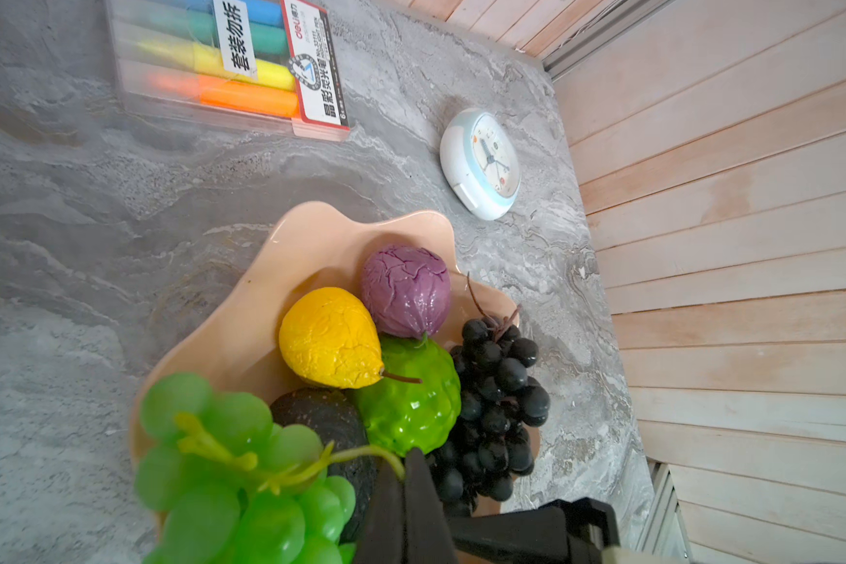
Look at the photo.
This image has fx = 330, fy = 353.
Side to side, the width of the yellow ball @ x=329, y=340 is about 5 cm.
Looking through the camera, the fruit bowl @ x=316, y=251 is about 18 cm away.
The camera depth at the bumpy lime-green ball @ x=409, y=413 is 18 cm.
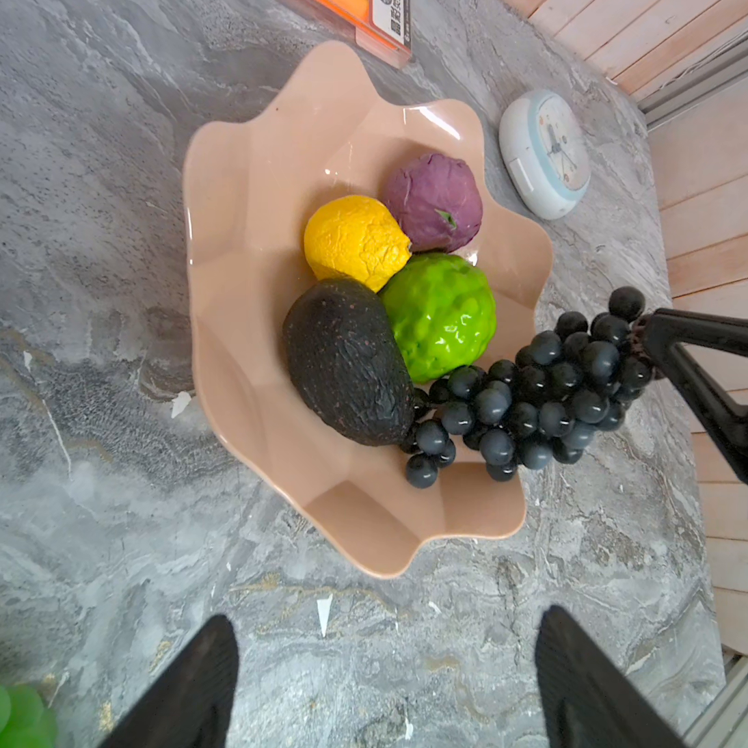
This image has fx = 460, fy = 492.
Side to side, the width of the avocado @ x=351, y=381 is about 5 cm.
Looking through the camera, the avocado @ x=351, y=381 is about 22 cm away.
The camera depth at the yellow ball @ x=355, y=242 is 24 cm.
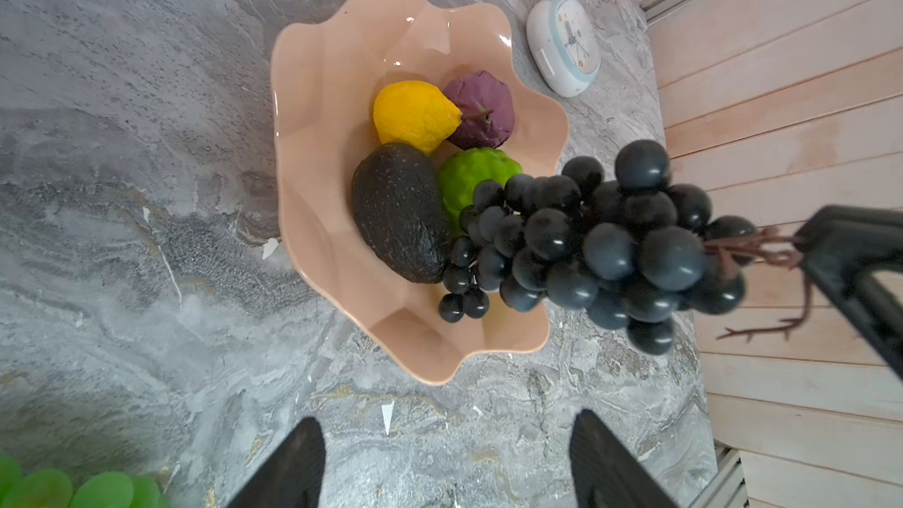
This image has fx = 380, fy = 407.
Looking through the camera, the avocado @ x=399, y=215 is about 23 cm away.
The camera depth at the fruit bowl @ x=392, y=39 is 27 cm.
